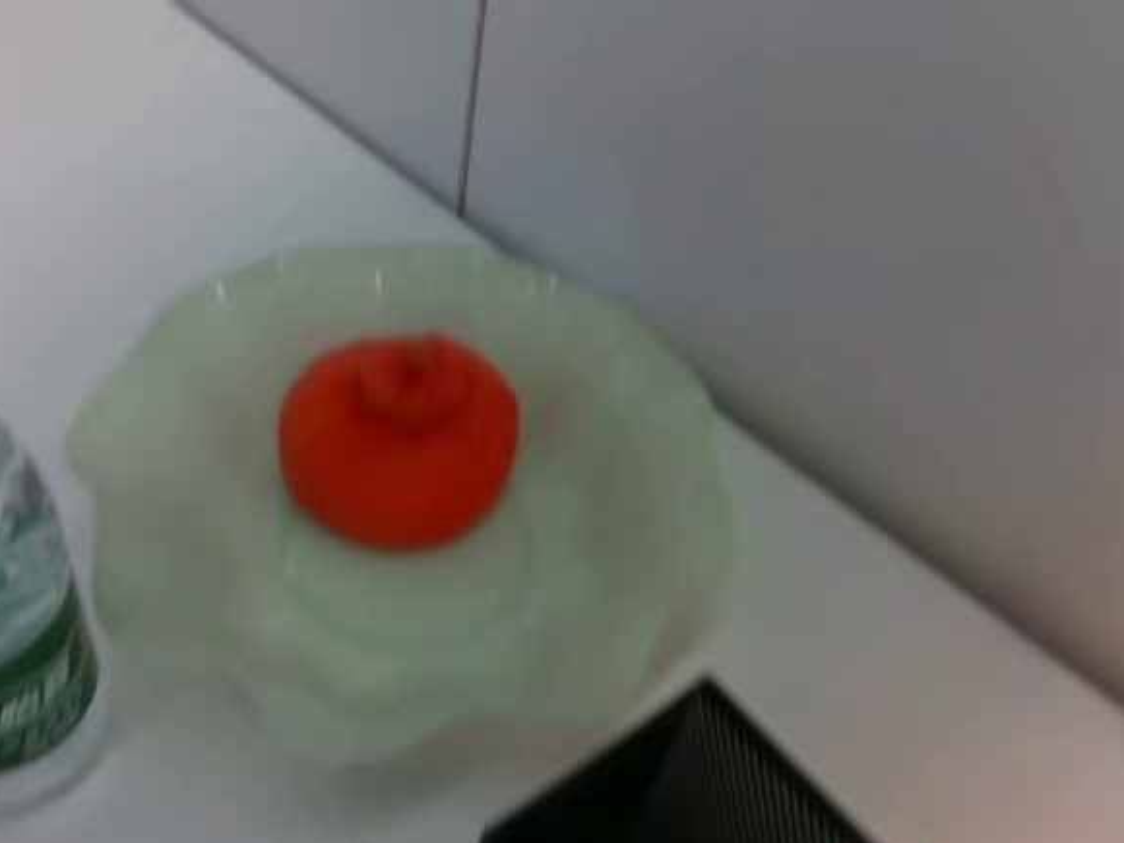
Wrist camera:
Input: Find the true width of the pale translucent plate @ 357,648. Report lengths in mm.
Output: 205
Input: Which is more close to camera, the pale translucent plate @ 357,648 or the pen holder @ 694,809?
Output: pen holder
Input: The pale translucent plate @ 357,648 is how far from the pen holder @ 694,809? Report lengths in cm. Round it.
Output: 14
